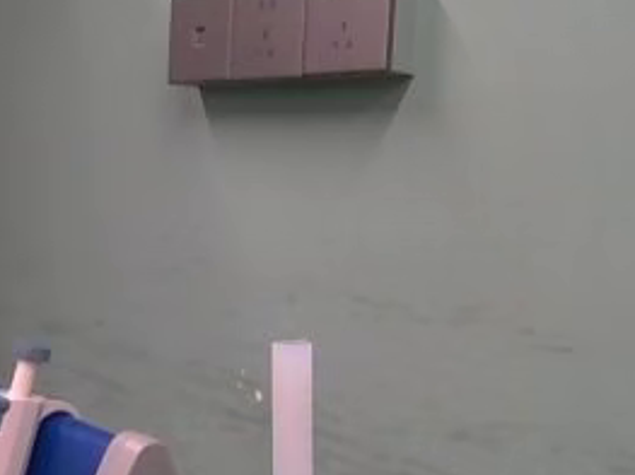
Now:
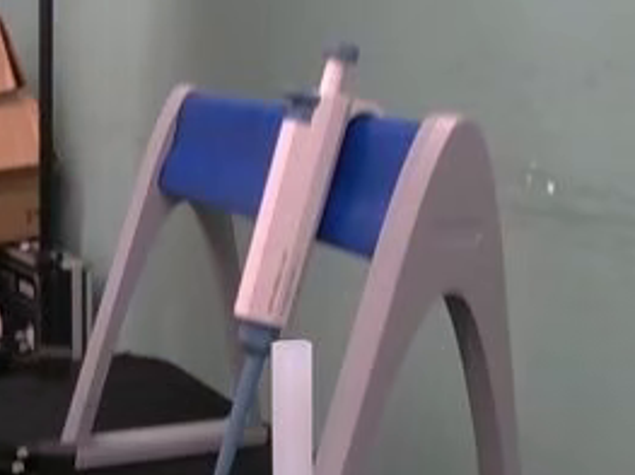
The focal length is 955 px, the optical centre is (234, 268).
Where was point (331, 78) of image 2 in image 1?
[22, 381]
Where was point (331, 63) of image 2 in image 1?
[22, 366]
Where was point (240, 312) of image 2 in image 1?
out of view
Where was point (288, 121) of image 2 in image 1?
out of view
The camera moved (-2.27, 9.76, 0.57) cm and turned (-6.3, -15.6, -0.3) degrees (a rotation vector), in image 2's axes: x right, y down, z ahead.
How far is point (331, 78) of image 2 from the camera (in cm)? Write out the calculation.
In image 1: (22, 381)
Lens distortion: small
Corrected for the turn = (22, 381) rotated by (6.3, 15.6, 0.3) degrees = (286, 273)
Parallax in y = 273 - 78 = 195 px
Pixels from centre = 273 - 268 = 5 px
Depth = (focal length * move down - pixels from centre * move ahead) / parallax = (955 * 9.76 - 5 * 0.57) / 195 = (9320.8 - 2.85) / 195 = 9317.95 / 195 = 47.8 cm
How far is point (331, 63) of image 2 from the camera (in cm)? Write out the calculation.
In image 1: (22, 366)
Lens distortion: small
Corrected for the turn = (22, 366) rotated by (6.3, 15.6, 0.3) degrees = (286, 259)
Parallax in y = 259 - 63 = 196 px
Pixels from centre = 259 - 268 = -9 px
Depth = (focal length * move down - pixels from centre * move ahead) / parallax = (955 * 9.76 - (-9) * 0.57) / 196 = (9320.8 - (-5.13)) / 196 = 9325.93 / 196 = 47.6 cm
